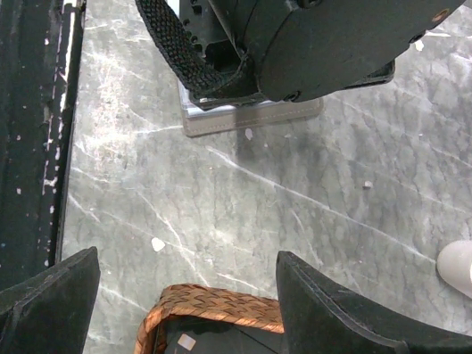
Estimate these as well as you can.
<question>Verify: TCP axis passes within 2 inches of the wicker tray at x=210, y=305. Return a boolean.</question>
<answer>False</answer>
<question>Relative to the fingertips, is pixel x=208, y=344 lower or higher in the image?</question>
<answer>Lower</answer>
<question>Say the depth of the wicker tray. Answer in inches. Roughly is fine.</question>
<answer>9</answer>
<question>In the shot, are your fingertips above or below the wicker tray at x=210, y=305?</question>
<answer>Above</answer>
